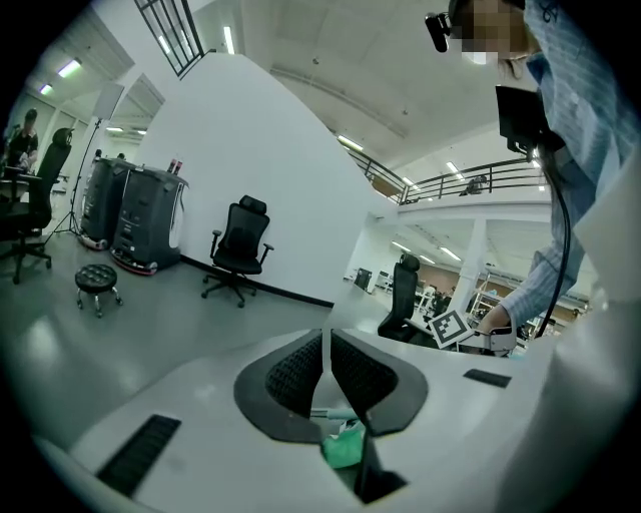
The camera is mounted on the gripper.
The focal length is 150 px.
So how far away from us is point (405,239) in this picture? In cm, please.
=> 606.5 centimetres.
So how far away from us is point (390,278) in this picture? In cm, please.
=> 673.2 centimetres.
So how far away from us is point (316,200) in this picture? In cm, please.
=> 204.6 centimetres.
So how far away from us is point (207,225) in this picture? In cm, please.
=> 168.3 centimetres.
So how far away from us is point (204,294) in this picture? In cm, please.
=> 128.0 centimetres.
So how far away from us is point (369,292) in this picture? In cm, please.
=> 567.8 centimetres.
